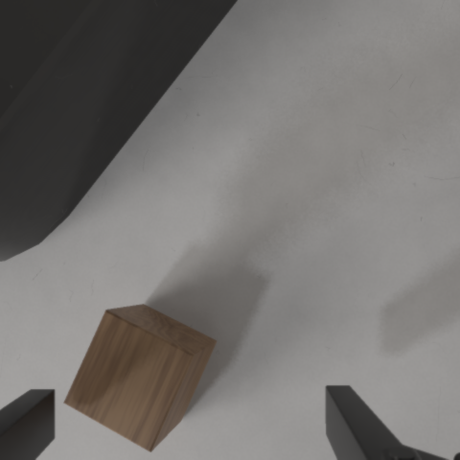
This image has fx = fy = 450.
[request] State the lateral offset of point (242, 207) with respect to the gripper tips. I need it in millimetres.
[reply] 15 mm right
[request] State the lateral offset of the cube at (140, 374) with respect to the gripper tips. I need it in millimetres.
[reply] 16 mm left
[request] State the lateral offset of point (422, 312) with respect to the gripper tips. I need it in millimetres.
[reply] 78 mm right
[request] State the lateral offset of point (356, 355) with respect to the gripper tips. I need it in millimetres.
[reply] 56 mm right
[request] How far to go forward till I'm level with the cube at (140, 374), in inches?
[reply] 0.3 in
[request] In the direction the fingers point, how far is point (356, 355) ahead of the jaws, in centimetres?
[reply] 2.7 cm
